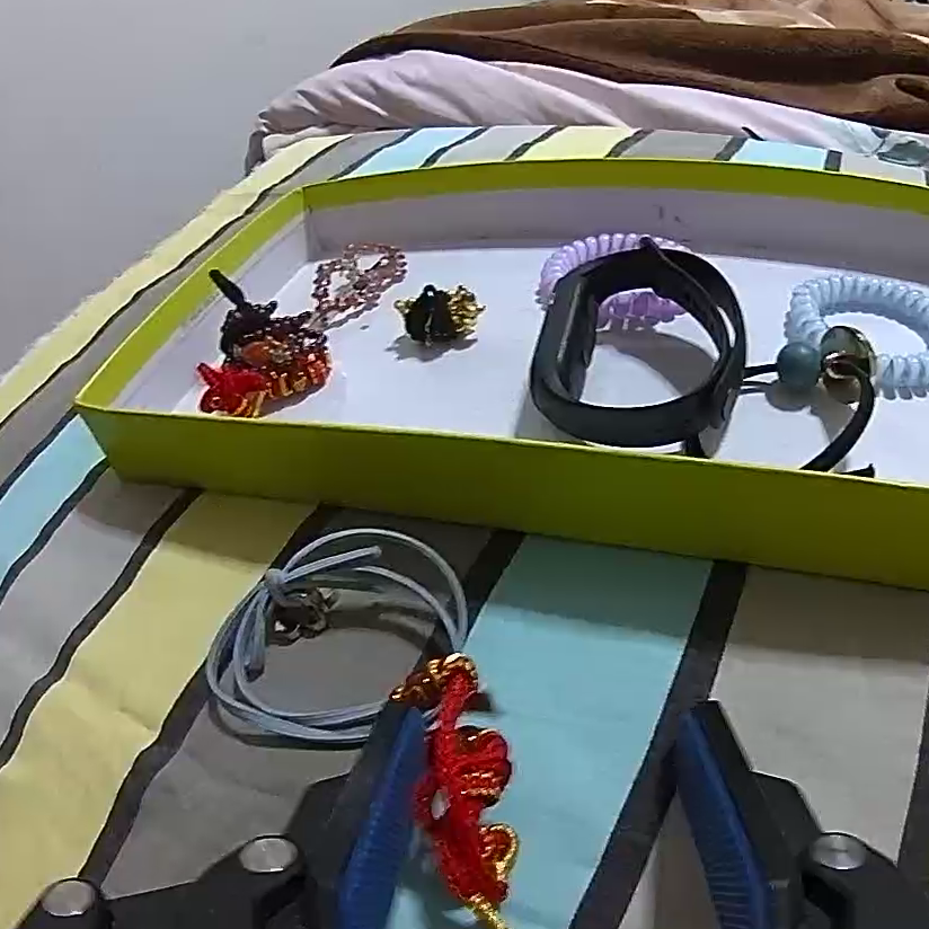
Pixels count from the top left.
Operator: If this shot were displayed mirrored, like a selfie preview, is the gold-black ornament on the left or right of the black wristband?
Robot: right
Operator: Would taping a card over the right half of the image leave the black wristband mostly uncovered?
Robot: no
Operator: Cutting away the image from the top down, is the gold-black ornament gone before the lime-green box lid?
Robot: yes
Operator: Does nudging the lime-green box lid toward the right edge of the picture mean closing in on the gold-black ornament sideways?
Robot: no
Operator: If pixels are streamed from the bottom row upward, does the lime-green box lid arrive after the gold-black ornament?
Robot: no
